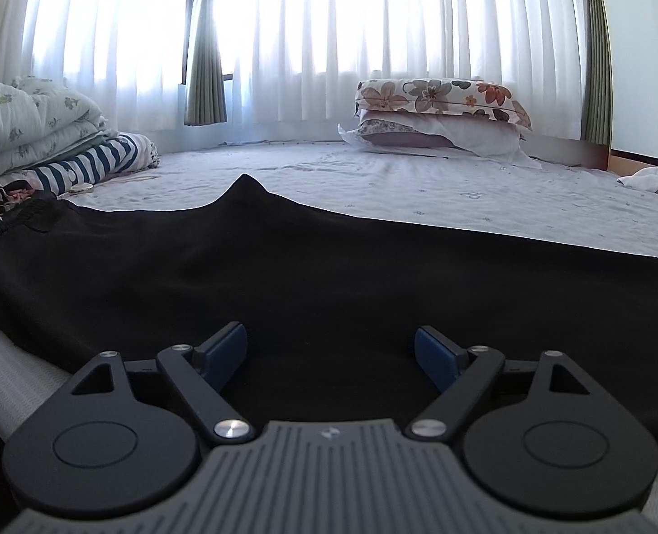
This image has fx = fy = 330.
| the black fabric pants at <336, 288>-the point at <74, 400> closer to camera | the point at <74, 400> |
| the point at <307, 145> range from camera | 1.538 metres |
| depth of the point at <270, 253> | 0.240 metres |
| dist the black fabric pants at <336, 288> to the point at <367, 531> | 0.162 metres |
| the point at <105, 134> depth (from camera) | 0.791 metres |
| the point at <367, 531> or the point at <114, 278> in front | the point at <367, 531> |
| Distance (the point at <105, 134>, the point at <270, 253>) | 0.923 metres |
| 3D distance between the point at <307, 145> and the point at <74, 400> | 1.604 metres |
